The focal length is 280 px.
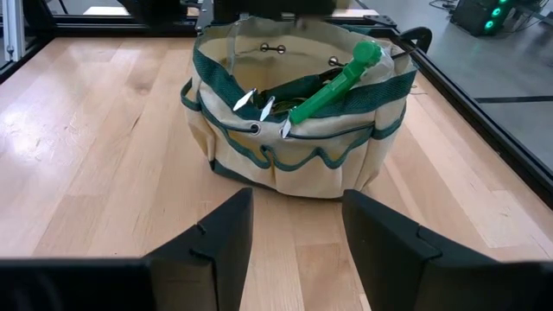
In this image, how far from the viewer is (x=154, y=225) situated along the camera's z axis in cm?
27.0

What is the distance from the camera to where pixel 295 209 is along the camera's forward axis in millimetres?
291

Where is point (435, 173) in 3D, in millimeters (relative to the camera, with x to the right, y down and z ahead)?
(193, 21, 336)

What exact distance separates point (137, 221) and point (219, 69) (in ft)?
0.552

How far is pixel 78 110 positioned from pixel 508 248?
0.545 meters

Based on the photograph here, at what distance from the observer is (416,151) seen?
363 millimetres

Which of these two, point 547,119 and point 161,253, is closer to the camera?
point 161,253

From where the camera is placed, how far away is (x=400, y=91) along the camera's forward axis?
202 millimetres

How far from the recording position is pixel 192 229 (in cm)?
7.2

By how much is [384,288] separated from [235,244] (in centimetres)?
4.2

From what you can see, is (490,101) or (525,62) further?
(525,62)

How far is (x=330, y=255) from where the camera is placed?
0.839ft

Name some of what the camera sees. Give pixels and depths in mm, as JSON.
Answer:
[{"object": "gardening bag", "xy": [298, 130], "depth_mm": 212}]

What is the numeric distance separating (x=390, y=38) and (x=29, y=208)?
693mm

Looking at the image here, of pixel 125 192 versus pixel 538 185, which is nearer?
pixel 125 192

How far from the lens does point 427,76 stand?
0.509m

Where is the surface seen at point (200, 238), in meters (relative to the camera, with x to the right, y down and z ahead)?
(-0.018, 0.020, 0.067)

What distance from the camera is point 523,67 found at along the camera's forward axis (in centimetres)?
247.0
